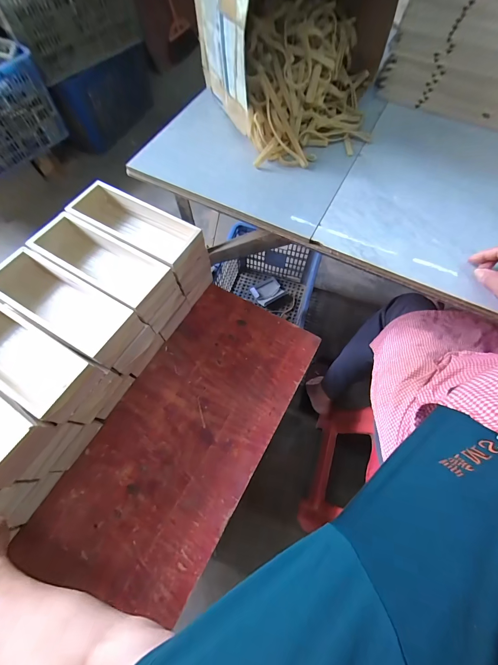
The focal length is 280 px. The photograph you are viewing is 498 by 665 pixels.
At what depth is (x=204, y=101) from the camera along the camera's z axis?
63.3 centimetres

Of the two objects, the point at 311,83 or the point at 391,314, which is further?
the point at 391,314

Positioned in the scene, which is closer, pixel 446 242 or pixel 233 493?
pixel 446 242

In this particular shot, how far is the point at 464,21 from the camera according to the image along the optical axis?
0.499 m

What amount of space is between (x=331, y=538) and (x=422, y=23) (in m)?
0.837

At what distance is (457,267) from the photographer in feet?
1.488

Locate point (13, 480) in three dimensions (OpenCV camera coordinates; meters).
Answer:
(-0.368, 0.231, 0.433)

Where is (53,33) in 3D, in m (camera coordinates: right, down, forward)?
(-0.821, -1.251, 1.162)

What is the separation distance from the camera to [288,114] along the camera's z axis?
535mm

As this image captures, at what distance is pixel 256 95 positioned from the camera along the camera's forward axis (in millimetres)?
522

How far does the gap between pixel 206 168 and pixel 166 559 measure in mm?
727

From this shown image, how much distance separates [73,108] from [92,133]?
132 mm

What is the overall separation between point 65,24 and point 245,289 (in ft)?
4.417

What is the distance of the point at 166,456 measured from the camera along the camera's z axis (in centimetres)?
55.9

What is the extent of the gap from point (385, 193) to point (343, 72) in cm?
34.1

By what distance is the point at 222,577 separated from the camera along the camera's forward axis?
736 mm

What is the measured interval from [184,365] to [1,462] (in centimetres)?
33.5

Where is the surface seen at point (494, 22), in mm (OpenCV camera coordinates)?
(437, -551, 494)

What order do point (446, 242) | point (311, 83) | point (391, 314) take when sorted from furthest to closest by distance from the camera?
point (391, 314) > point (311, 83) > point (446, 242)

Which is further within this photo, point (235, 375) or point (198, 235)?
point (235, 375)

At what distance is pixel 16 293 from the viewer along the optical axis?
1.764 feet

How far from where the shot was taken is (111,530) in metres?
0.506

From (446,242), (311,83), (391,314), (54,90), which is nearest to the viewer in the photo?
(446,242)
